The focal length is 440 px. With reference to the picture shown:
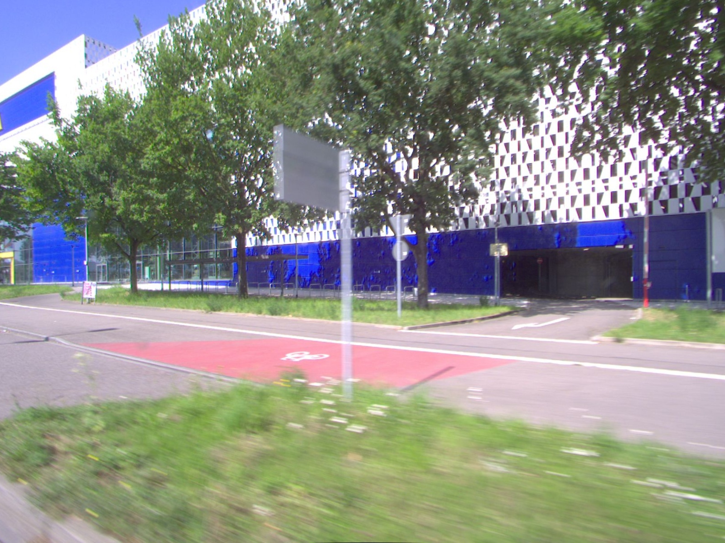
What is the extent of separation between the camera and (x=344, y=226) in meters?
5.12

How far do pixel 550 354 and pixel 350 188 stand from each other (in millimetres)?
5274

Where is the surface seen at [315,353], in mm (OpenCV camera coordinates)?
(-946, 1599, 9007)

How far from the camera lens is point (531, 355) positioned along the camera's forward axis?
8132mm

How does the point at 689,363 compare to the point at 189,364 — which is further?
the point at 189,364

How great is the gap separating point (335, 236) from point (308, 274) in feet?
14.2

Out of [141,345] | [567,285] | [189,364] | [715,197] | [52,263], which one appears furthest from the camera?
[52,263]

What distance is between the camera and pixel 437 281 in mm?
32061

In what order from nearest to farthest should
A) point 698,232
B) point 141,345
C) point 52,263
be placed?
1. point 141,345
2. point 698,232
3. point 52,263

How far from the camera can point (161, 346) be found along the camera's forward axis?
1031 cm

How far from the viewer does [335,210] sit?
4990 millimetres

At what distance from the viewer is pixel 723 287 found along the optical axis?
2310 cm

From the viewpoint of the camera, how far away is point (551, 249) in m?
32.4

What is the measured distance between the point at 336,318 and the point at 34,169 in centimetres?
2284

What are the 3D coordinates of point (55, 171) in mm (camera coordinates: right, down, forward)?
(-18007, -5642, 26289)

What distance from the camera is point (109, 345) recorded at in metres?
10.5

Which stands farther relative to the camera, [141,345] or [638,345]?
[141,345]

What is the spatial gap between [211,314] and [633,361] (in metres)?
14.1

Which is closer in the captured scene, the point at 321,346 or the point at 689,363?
the point at 689,363

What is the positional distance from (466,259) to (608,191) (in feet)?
34.3

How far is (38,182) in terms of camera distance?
26.4 metres

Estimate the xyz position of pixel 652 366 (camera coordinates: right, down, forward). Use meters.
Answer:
(4.59, 1.44, 6.98)

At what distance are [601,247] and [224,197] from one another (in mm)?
23973
